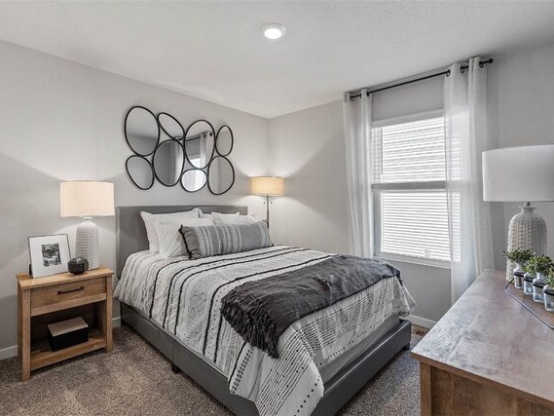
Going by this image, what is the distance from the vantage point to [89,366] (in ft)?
7.12

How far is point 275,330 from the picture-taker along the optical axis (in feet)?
4.66

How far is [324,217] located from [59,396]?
9.92 ft

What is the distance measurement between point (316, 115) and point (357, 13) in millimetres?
1896

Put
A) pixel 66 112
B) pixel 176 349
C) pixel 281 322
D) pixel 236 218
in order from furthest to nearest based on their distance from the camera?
pixel 236 218 → pixel 66 112 → pixel 176 349 → pixel 281 322

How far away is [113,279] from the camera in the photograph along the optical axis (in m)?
2.84

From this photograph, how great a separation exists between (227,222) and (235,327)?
1703mm

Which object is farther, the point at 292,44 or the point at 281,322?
the point at 292,44

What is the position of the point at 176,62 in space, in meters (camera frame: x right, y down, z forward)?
(-0.91, -1.32, 2.66)

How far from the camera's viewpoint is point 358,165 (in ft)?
11.2

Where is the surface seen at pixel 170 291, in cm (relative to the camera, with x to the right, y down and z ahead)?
(-76, 60, 211)

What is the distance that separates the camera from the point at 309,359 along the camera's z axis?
1409mm

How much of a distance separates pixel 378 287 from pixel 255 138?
9.34 ft

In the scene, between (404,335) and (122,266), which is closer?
(404,335)

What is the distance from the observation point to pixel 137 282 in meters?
2.51

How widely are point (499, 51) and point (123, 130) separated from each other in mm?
3484

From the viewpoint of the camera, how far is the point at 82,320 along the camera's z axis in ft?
7.98

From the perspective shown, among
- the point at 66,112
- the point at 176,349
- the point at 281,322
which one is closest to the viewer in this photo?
the point at 281,322

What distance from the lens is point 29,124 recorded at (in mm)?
2383

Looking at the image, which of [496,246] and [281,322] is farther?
[496,246]

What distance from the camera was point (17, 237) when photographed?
2.31m

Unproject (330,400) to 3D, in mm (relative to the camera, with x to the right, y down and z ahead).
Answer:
(283, 1026, 1586)

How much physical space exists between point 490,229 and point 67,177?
3706mm
